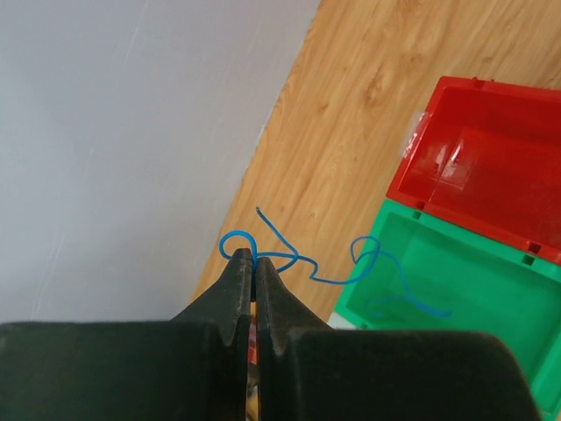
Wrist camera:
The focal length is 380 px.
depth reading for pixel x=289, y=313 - 9 centimeters.
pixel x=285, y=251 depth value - 52 centimeters.
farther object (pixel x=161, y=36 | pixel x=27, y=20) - Pixel x=161, y=36.
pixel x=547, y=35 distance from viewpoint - 37 centimeters.
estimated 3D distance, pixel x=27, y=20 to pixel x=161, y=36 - 13 centimeters.
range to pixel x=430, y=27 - 45 centimeters.
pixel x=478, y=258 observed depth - 37 centimeters.
